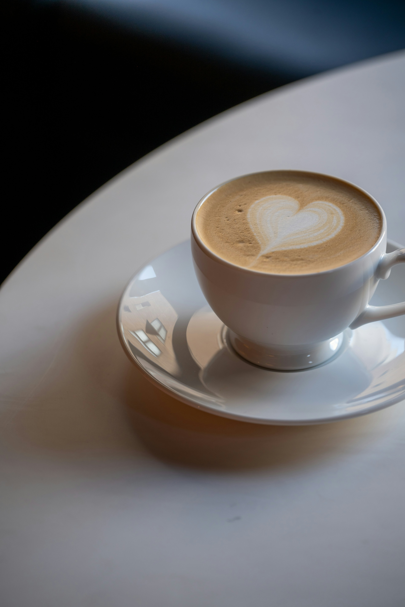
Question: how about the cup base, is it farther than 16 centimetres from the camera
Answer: Yes.

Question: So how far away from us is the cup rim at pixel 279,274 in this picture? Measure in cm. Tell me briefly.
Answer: Close to 34.8 centimetres.

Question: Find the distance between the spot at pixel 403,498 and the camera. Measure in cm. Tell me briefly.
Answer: It's 33.1 centimetres away.

